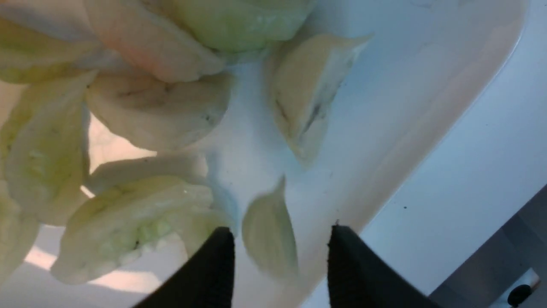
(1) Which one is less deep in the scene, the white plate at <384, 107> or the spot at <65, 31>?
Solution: The spot at <65, 31> is nearer the lens.
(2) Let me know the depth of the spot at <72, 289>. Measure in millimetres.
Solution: It's 174 mm away.
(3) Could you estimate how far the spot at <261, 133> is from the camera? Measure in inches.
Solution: Roughly 6.6 in from the viewpoint.
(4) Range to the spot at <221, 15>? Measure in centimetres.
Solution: Maybe 12.4 cm.
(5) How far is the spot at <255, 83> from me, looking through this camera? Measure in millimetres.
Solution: Looks like 158 mm.
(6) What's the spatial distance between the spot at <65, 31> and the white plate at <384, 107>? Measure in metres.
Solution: The distance is about 0.131 m.
